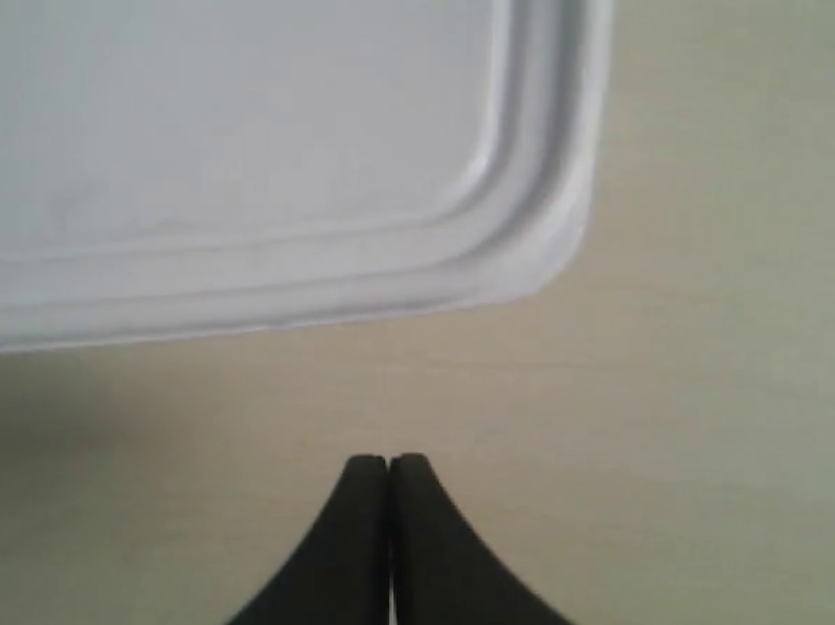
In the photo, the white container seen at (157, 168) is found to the left of the gripper.
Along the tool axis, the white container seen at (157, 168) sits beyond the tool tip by 3 in.
